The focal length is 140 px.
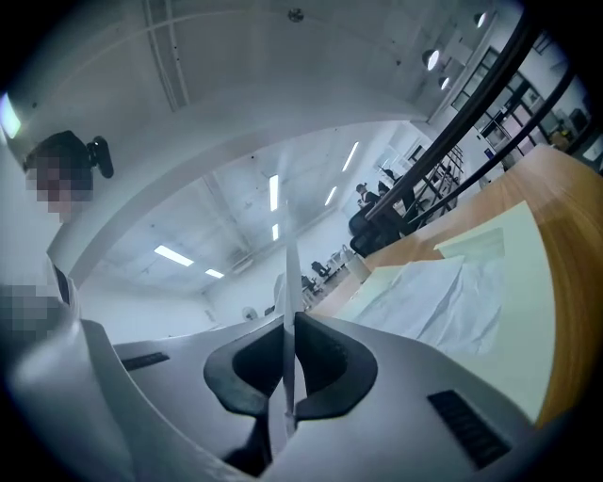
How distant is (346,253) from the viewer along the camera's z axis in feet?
2.323

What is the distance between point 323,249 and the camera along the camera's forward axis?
5.652m

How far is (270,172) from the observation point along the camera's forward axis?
10.845 feet

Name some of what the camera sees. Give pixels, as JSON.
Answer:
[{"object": "sheet", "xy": [287, 311]}]

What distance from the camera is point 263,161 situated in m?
2.939

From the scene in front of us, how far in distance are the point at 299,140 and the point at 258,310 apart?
5.467 metres

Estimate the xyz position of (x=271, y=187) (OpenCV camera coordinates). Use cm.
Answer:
(-59.3, -119.6, 298.9)

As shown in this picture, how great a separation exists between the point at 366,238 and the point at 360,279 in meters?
0.568

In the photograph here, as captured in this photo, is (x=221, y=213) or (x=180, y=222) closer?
(x=180, y=222)

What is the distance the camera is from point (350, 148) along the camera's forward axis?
415.0 cm

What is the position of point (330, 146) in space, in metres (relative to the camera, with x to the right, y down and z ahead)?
(0.921, -2.816, 3.675)

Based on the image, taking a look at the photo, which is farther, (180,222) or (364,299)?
(180,222)

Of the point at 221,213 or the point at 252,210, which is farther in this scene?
the point at 252,210

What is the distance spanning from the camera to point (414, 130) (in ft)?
9.114

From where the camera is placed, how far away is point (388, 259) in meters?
0.656

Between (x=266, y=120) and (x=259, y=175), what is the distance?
2202 millimetres

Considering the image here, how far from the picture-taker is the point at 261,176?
3212 mm

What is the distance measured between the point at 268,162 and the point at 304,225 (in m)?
3.289
